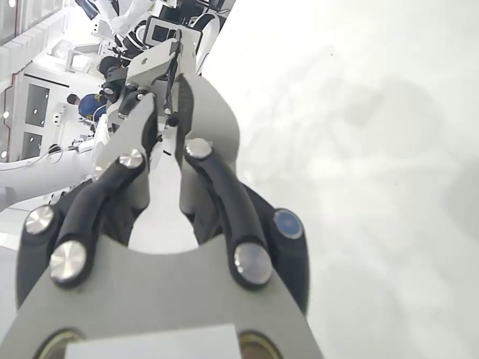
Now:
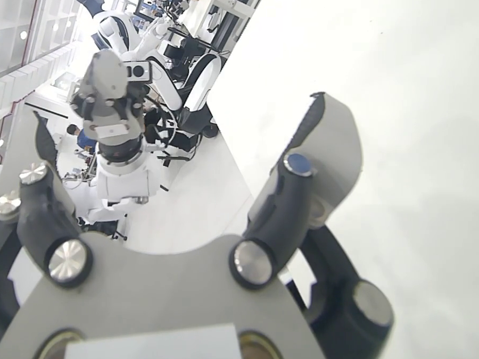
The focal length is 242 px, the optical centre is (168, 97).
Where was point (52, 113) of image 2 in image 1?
[53, 83]
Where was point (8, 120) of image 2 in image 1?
[10, 92]
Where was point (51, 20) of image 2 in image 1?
out of view
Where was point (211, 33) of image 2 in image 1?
out of view
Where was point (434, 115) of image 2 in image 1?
out of view
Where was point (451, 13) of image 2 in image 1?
out of view
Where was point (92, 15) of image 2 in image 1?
out of view
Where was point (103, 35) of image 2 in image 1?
out of view
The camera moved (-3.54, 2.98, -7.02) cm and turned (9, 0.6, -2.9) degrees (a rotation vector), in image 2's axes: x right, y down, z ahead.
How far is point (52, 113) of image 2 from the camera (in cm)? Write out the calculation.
Same point in image 1: (53, 83)
Lens distortion: small
Without the rotation = (53, 83) rotated by (-9, -0.6, 2.9) degrees = (50, 115)
Disparity in x = 50 - 52 = -2 px, too small to triangulate
Depth by eye ≈ 536.8 cm
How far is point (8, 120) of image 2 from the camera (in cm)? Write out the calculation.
Same point in image 1: (10, 92)
Lens distortion: small
Without the rotation = (10, 92) rotated by (-9, -0.6, 2.9) degrees = (5, 122)
Disparity in x = 5 - 8 = -3 px, too small to triangulate
Depth by eye ≈ 567.0 cm
